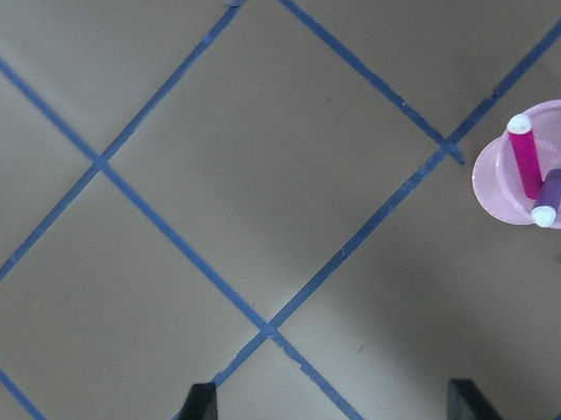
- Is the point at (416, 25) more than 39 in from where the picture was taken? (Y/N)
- N.
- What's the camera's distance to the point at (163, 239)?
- 19 in.
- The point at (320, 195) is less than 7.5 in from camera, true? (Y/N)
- N.
